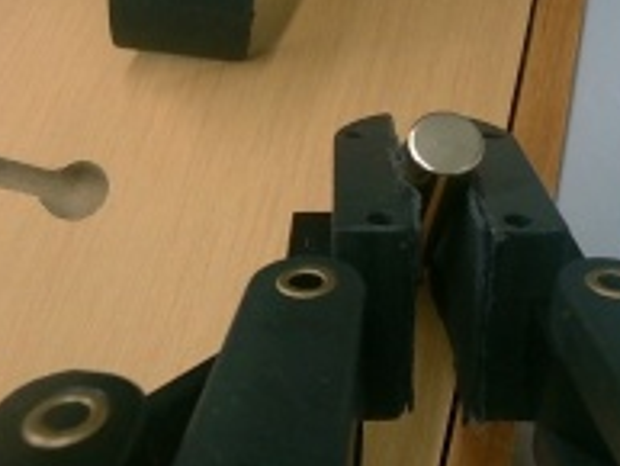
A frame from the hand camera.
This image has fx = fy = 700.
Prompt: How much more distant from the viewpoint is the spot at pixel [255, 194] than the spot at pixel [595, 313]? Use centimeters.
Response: 6

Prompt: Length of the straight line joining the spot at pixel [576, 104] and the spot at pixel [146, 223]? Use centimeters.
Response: 9

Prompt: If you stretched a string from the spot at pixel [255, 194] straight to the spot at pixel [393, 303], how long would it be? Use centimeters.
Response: 5

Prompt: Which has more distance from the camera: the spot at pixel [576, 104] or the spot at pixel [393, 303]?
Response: spot at pixel [576, 104]

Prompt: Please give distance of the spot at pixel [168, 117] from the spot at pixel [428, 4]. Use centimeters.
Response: 6

